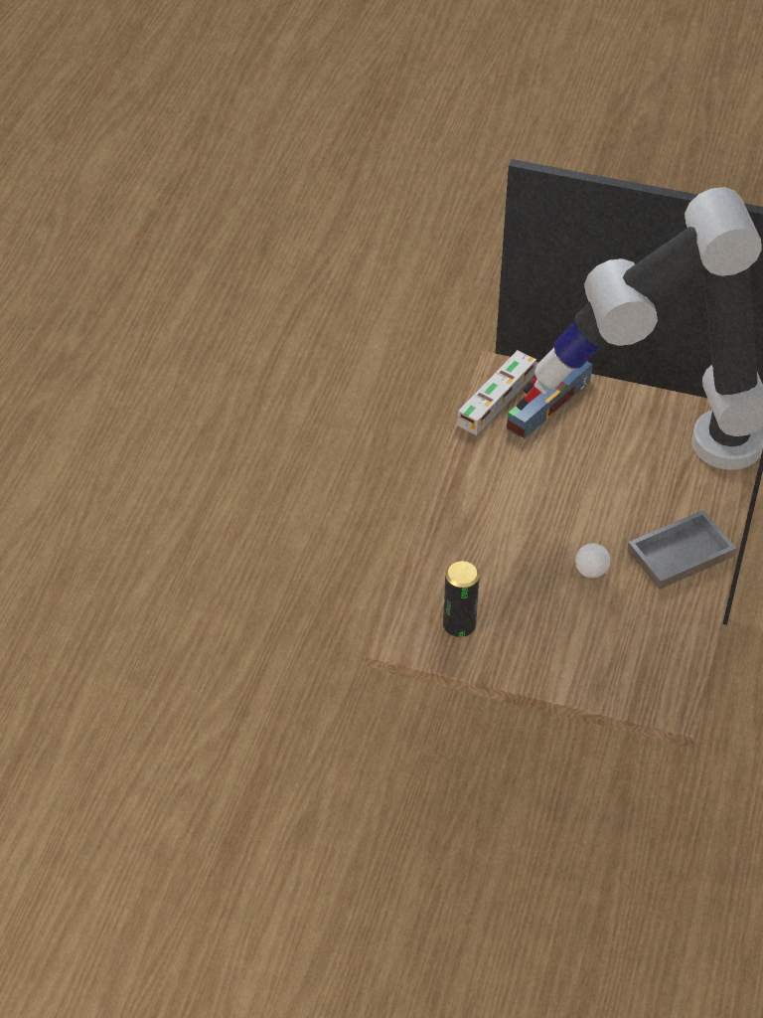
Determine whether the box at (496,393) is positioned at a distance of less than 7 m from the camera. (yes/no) yes
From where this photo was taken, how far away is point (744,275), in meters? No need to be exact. Point (744,275) sits about 2.9 m away.
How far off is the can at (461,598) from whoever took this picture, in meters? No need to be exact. About 2.9 m from the camera.
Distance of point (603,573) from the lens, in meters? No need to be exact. 3.1 m from the camera.
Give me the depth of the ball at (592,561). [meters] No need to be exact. 3.0 m.
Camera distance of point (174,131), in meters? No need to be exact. Maybe 5.2 m.
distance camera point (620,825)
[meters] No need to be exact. 3.7 m from the camera.
